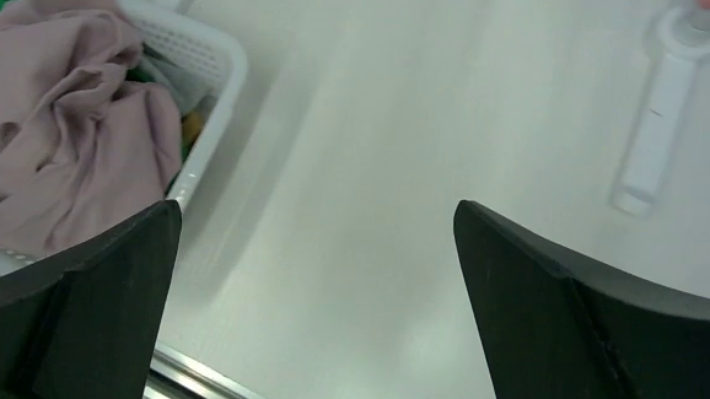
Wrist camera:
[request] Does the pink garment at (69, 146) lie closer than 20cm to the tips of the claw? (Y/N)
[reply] N.
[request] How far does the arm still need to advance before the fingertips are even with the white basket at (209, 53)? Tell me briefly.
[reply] 27.5cm from the fingertips.
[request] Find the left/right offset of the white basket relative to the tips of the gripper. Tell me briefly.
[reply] Best guess: 10.1cm left.
